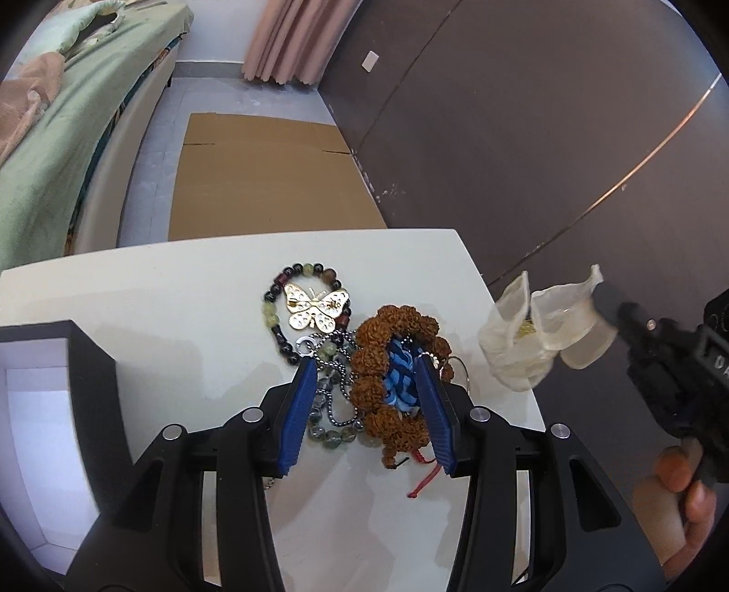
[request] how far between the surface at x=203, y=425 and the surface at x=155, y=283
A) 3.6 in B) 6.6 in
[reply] A
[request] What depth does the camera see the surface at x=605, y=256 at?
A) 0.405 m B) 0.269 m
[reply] A
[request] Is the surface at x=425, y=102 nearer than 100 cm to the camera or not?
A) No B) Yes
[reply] B
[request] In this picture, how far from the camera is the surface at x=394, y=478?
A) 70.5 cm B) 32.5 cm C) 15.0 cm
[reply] C
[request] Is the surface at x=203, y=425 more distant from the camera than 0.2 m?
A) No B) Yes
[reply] A
